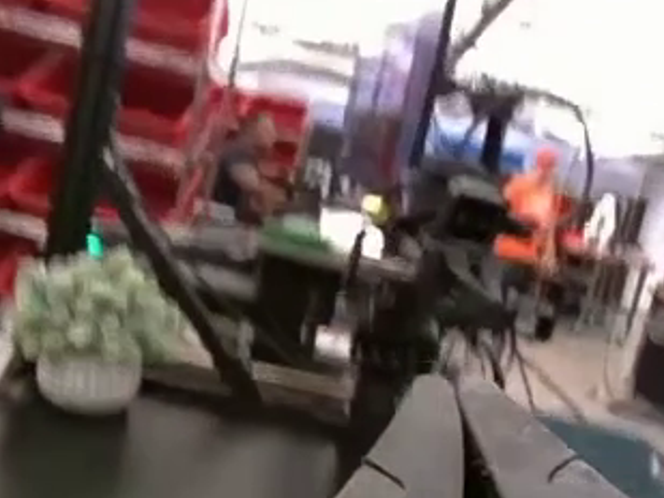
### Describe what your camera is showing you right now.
I'm looking across a cluttered workshop or lab, with my two dark gripper fingers at the bottom of the view. A pale green plant in a white pot sits on a dark surface at the left, in front of shelves of red bins. Further back there are two people, one in dark clothing and one in bright orange, among dark equipment and tables.

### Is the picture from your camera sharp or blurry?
It's quite blurry, especially in the background.

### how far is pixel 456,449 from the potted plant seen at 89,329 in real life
602 millimeters

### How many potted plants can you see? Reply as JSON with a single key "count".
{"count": 1}

